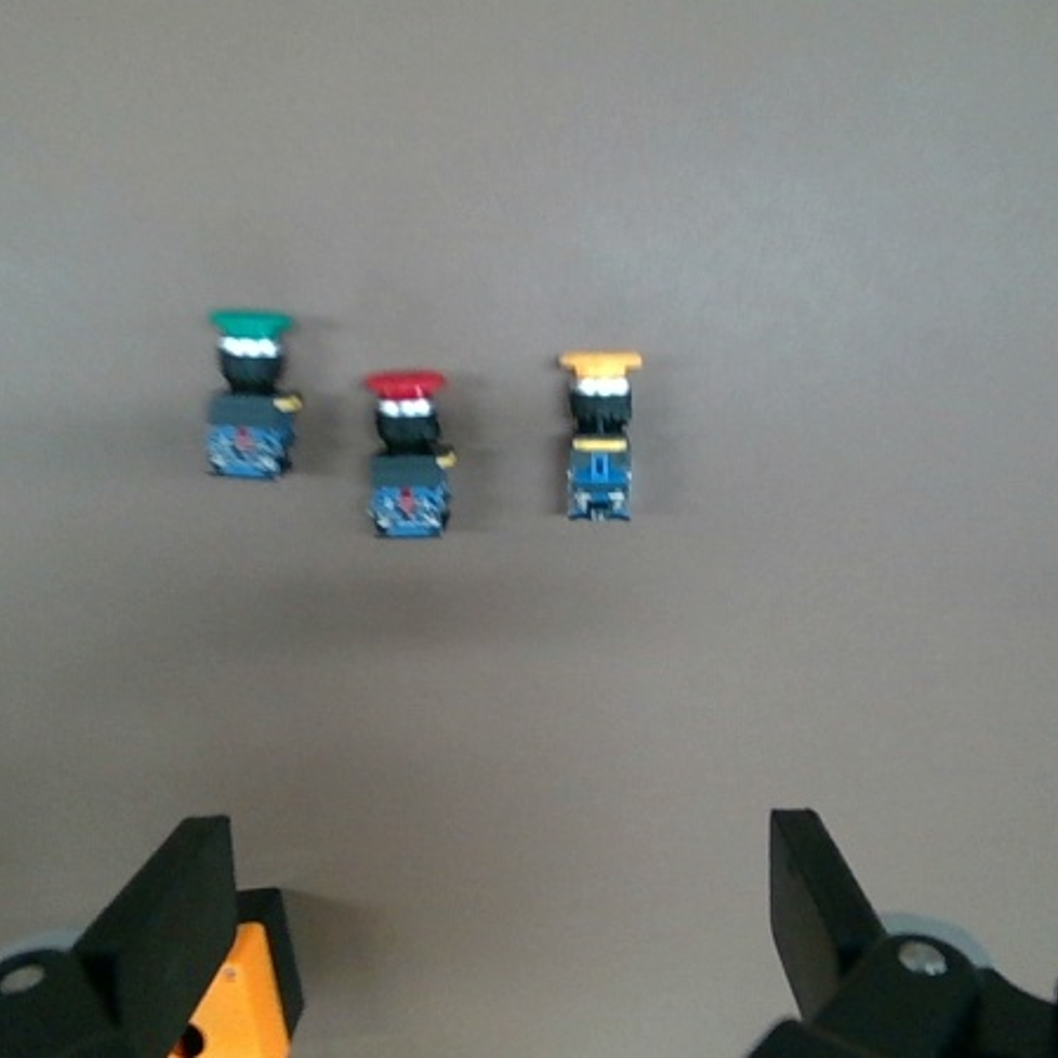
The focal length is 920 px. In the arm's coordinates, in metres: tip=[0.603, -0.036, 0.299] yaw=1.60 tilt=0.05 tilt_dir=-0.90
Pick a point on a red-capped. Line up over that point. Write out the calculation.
Red-capped: at (392, 385)
Where the gripper would land: (557, 526)
Gap right in the image ≈ -0.076 m
Gap up in the image ≈ 0.073 m
Image right, in the arm's axes = (cos(yaw), sin(yaw)) = (cos(1.60), sin(1.60)) = (-0.029, 1.000)
Image up, in the arm's axes = (-sin(yaw), cos(yaw)) = (-1.000, -0.029)
Move = gap right · image right + gap up · image up = -0.076 · (-0.029, 1.000) + 0.073 · (-1.000, -0.029) = (-0.071, -0.078) m
Target = tip + move = (0.603, -0.036) + (-0.071, -0.078) = (0.532, -0.114) m
Distance to move = √((-0.071)² + (-0.078)²) = 0.105 m
Lined up to begin with (within 0.02 m)? 0.105 ≥ 0.02, so no
